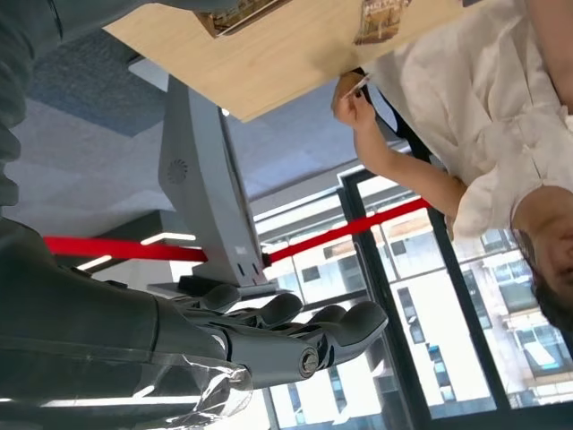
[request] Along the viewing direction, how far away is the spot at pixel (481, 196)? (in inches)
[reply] That's 30.4 inches.
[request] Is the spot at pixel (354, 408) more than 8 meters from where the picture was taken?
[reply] no
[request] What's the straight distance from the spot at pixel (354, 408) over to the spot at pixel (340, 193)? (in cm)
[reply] I get 212.8 centimeters.
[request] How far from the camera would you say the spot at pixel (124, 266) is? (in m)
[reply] I'd say 3.592 meters.
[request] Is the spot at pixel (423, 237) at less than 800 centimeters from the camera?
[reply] yes
